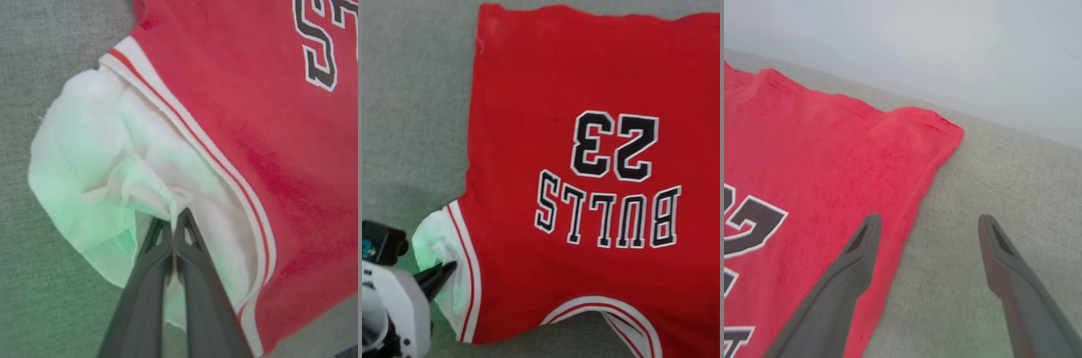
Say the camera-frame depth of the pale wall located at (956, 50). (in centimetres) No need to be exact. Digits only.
35

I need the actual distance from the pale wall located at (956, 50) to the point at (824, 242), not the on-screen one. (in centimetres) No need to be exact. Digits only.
32

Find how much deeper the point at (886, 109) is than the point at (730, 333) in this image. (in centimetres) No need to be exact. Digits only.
11

